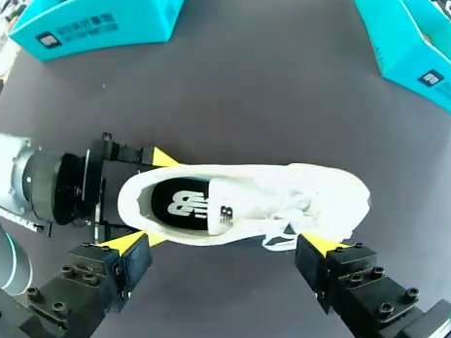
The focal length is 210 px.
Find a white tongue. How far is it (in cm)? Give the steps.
Pixel: (236, 199)
Opposite edges: (208, 207), (272, 203)
Size in the image = √((272 - 208)² + (207 - 203)²) = 64 px
True size ≈ 5.9 cm
Depth = focal length × true size / size in the image = 210 × 5.9 / 64 = 19.4 cm
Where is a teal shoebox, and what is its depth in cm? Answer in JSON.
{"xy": [135, 10], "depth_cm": 21.9}
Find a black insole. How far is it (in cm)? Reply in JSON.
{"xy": [178, 198], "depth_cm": 22.5}
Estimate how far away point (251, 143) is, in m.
0.275
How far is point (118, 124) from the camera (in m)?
0.282
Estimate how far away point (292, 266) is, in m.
0.250
